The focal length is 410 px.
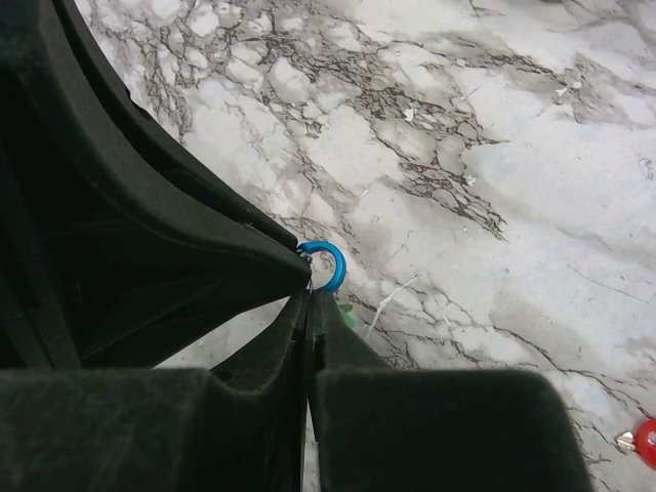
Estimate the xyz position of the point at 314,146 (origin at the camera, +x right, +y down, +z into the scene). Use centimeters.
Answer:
(-1.0, -6.2, 24.7)

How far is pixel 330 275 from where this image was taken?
0.221 metres

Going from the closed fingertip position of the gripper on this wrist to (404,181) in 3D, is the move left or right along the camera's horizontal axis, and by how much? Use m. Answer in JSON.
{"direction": "right", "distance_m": 0.049}

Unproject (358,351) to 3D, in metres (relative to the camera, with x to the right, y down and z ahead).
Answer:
(0.006, 0.022, 0.088)

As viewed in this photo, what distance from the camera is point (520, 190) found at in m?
0.216

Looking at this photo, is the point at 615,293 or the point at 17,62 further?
the point at 615,293

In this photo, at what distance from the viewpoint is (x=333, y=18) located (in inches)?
10.77

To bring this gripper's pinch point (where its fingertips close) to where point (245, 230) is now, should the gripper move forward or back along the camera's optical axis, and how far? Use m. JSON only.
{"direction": "back", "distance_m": 0.031}

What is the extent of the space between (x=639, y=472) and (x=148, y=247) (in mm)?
213

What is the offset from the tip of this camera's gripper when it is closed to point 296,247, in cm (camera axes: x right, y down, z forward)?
(-0.6, -1.8, 0.7)

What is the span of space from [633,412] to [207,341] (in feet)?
0.685

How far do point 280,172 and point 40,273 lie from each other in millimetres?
183

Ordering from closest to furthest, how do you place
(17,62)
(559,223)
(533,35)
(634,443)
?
(17,62)
(634,443)
(559,223)
(533,35)

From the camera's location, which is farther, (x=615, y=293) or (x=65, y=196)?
(x=615, y=293)

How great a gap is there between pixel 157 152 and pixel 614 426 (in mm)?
212

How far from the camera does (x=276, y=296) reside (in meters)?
0.146

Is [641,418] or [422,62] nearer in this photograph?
[641,418]

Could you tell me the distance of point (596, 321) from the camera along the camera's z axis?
0.190 meters

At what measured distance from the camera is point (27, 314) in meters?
0.075

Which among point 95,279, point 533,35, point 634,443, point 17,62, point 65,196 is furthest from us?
point 533,35

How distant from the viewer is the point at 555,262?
202 mm

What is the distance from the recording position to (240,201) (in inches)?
4.97

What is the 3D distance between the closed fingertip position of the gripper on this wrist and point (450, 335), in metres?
0.088

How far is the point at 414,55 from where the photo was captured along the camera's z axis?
0.830 ft

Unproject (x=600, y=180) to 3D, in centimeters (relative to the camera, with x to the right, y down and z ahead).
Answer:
(14.2, -3.5, 20.9)

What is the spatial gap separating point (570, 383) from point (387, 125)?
0.166 metres

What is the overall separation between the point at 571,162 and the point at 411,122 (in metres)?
0.090
